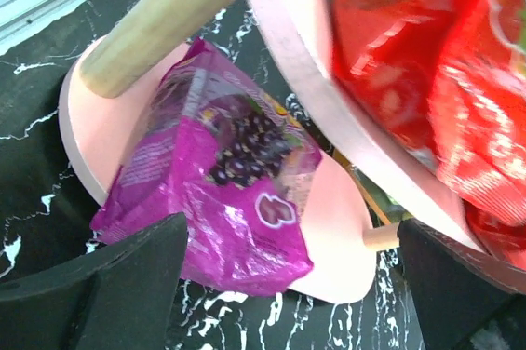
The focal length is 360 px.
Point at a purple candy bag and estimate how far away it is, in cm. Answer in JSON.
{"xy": [222, 156], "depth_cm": 22.1}
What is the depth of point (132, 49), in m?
0.205
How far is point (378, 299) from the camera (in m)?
0.515
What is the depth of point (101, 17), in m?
0.295
